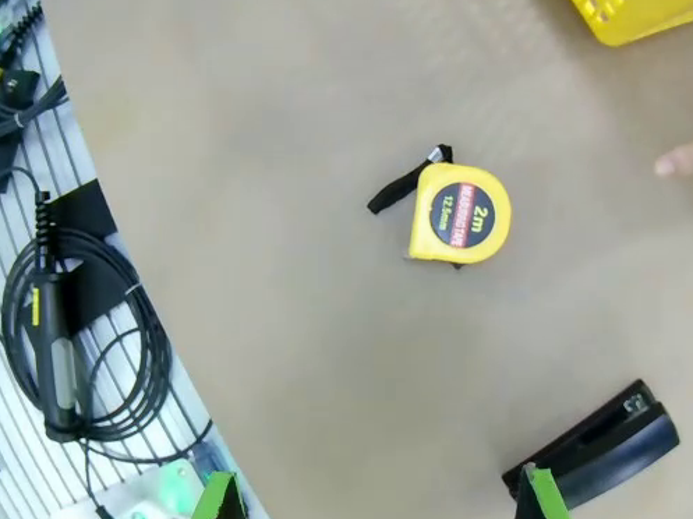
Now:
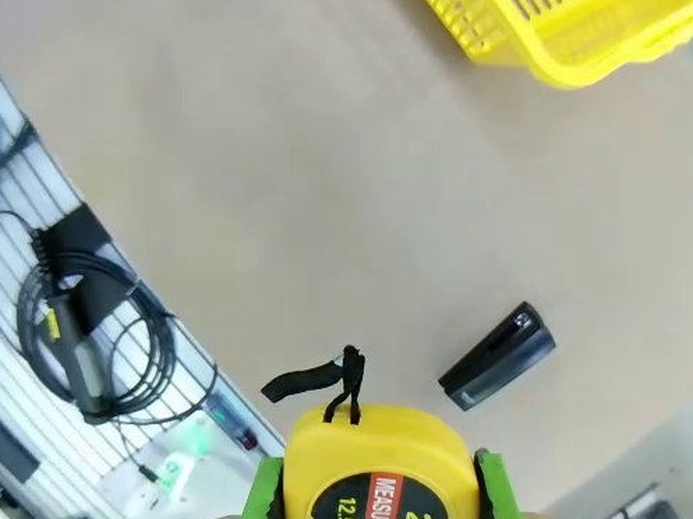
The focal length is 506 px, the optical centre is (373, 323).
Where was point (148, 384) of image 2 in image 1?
[131, 412]
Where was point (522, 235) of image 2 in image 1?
[646, 284]
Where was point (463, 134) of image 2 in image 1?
[582, 132]
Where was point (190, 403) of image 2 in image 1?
[175, 448]
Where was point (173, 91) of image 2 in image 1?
[217, 26]
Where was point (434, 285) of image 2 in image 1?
[519, 336]
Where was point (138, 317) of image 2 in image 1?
[135, 326]
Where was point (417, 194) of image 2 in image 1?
[513, 201]
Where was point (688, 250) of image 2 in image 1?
out of view
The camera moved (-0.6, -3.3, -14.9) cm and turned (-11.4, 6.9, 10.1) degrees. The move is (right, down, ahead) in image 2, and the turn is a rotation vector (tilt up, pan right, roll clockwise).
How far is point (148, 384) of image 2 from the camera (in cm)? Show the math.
In image 1: (131, 412)
Lens distortion: too large to triangulate
Depth by eye ≈ 61.9 cm
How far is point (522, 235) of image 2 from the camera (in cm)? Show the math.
In image 1: (646, 284)
Lens distortion: too large to triangulate
Depth by eye ≈ 46.1 cm
